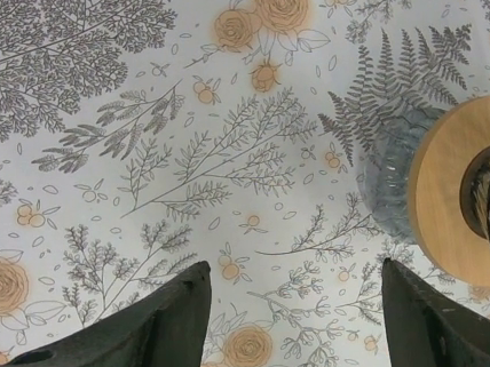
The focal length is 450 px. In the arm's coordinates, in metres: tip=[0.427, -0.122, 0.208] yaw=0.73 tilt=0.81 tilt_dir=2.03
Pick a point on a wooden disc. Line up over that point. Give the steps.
Wooden disc: pixel (481, 124)
Going straight down, the gripper lands at: (227, 216)
Gap right in the image ~ 0.140 m
Gap up in the image ~ 0.062 m
Image right, in the arm's axes = (cos(yaw), sin(yaw)) = (cos(0.73), sin(0.73)) = (0.745, 0.667)
Image up, in the arm's axes = (-sin(yaw), cos(yaw)) = (-0.667, 0.745)
Move = gap right * image right + gap up * image up = 0.140 * (0.745, 0.667) + 0.062 * (-0.667, 0.745) = (0.063, 0.140) m
New position = tip + move = (0.427, -0.122) + (0.063, 0.140) = (0.490, 0.018) m
Length of the move = sqrt(0.063**2 + 0.140**2) = 0.154 m
Lined up before moving (within 0.02 m)? 0.154 >= 0.02, so no
